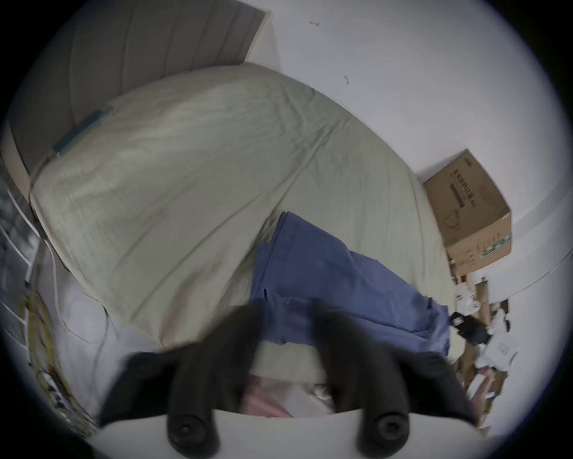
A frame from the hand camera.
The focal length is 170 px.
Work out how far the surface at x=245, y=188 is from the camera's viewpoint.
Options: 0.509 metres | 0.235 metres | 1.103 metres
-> 0.235 metres
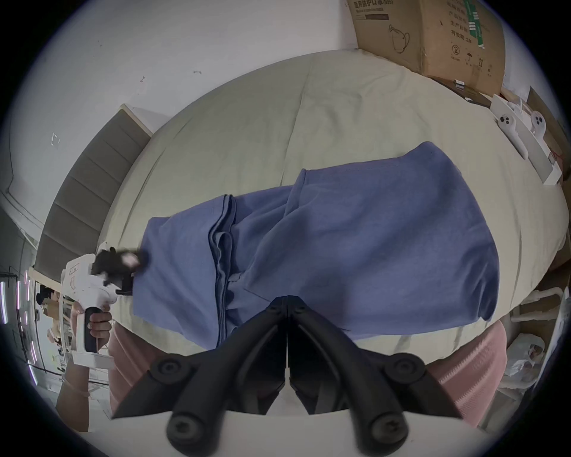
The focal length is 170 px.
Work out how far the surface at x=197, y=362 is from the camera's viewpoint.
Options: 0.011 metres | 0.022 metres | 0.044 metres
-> 0.044 metres
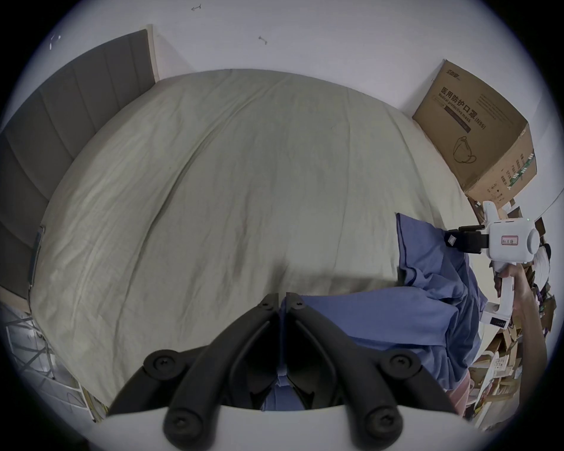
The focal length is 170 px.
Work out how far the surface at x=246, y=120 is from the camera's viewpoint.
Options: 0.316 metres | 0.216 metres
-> 0.316 metres
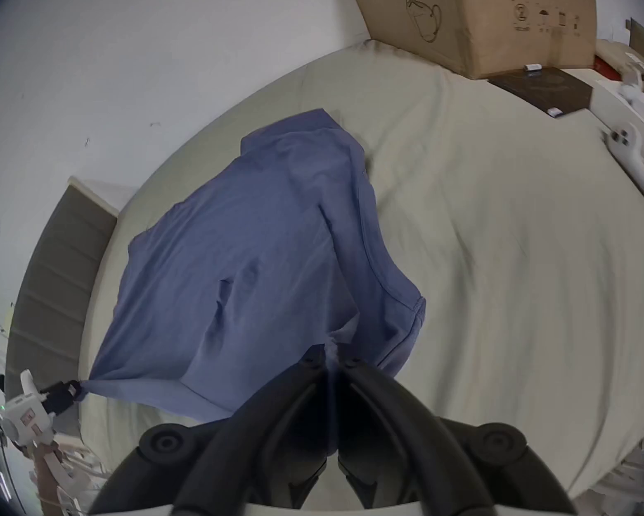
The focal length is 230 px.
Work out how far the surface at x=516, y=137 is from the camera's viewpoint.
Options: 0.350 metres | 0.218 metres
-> 0.218 metres
